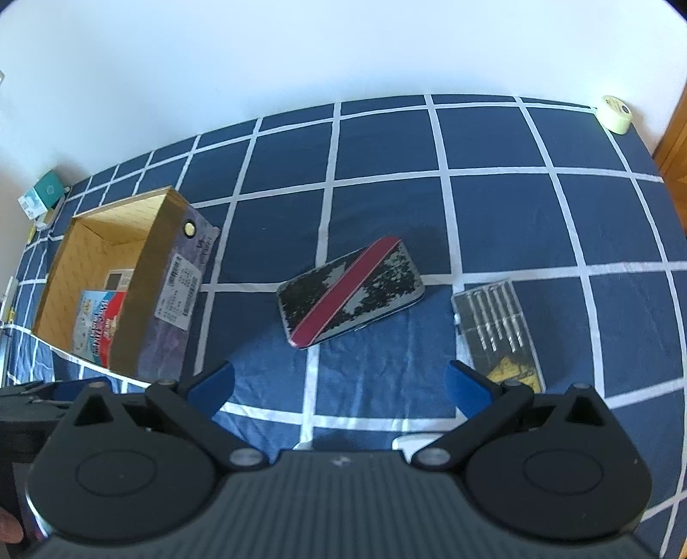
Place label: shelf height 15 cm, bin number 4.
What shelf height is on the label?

The label gives a shelf height of 15 cm.

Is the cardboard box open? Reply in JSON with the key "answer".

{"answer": "yes"}

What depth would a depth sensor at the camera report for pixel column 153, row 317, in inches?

13.0

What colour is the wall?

The wall is white.

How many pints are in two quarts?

There are four pints in two quarts.

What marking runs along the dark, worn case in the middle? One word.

Stripe

